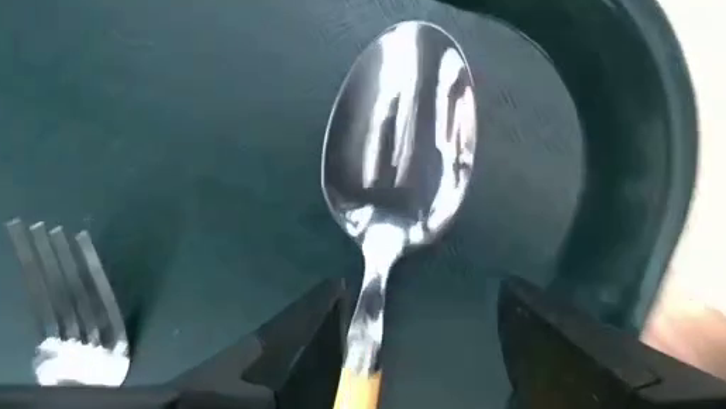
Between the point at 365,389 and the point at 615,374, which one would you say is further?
the point at 365,389

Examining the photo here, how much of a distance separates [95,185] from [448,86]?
0.345 feet

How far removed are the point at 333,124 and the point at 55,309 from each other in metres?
0.099

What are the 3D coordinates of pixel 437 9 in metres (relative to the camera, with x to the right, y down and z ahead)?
(0.021, -0.055, 0.128)

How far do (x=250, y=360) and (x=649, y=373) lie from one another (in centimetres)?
5.5

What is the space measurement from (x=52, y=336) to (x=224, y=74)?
9.4 cm

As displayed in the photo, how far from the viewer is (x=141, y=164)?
0.439 ft

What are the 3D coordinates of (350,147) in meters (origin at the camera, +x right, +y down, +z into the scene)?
(-0.003, -0.015, 0.123)

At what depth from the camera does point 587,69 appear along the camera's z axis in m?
0.124

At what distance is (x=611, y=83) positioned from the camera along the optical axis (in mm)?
121

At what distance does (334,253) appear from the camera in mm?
137

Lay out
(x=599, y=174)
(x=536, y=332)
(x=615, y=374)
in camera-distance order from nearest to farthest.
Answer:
(x=615, y=374)
(x=536, y=332)
(x=599, y=174)

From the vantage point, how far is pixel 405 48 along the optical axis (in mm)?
119

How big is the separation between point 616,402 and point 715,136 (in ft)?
0.387

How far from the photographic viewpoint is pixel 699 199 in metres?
0.138

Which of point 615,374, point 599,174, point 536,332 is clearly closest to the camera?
point 615,374

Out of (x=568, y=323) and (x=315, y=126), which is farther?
(x=315, y=126)

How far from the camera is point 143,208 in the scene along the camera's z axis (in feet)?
0.445

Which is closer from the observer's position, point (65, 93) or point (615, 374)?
point (615, 374)

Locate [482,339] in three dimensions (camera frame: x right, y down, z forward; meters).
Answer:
(0.038, 0.042, 0.140)

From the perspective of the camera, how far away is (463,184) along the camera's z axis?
129 mm

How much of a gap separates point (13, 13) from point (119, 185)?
54mm

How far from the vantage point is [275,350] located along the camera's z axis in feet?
0.225
